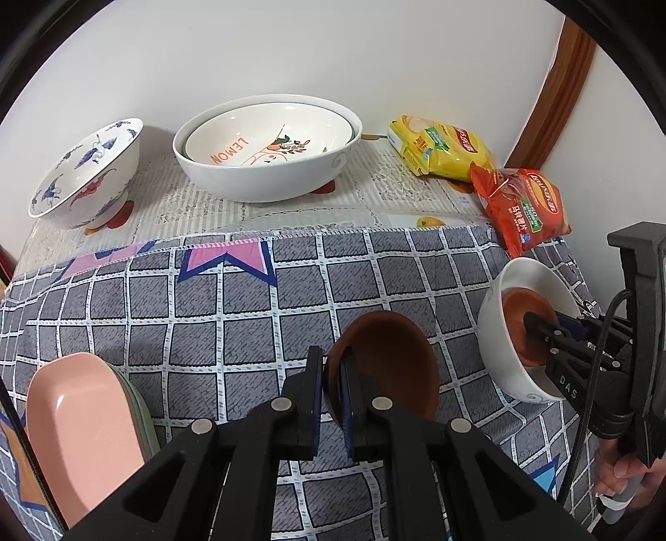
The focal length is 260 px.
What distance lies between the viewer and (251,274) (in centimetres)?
19.7

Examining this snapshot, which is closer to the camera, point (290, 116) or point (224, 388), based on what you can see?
point (224, 388)

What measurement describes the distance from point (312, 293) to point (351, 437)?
136mm

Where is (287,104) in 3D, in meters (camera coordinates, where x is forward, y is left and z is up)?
(0.268, 0.054, 0.242)

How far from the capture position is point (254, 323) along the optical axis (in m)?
0.181

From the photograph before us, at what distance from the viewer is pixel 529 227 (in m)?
0.217

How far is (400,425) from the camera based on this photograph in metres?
0.067

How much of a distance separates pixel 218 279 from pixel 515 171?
36.0 centimetres

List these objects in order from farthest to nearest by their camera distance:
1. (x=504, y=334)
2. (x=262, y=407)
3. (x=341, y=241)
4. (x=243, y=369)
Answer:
(x=341, y=241) → (x=243, y=369) → (x=504, y=334) → (x=262, y=407)

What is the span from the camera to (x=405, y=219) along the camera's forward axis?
9.45 inches

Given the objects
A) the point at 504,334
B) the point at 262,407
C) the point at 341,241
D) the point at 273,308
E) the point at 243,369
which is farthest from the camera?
the point at 341,241

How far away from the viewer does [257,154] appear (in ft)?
0.883

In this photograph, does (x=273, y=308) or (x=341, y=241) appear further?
(x=341, y=241)

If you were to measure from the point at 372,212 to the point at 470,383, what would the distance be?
179 millimetres

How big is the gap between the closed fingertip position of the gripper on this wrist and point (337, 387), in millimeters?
28

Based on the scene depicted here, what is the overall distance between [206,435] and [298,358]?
113 millimetres

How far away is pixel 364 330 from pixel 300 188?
14.5cm

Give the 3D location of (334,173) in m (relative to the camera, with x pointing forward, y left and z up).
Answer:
(0.215, -0.005, 0.104)

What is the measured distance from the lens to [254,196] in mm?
206

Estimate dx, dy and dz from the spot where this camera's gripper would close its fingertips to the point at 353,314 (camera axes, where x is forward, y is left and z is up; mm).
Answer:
(61, -19, 16)

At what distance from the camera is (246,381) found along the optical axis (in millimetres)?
159

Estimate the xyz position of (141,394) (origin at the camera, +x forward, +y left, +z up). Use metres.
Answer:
(0.138, 0.136, -0.076)

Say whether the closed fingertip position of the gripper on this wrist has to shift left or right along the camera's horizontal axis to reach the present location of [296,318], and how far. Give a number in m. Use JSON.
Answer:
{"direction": "left", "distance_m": 0.023}

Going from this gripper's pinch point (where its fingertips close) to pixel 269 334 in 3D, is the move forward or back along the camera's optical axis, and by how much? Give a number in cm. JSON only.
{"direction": "forward", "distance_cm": 4.7}

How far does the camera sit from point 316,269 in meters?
0.205

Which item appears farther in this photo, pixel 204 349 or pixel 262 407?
pixel 204 349

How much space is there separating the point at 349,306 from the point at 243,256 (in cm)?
9.3
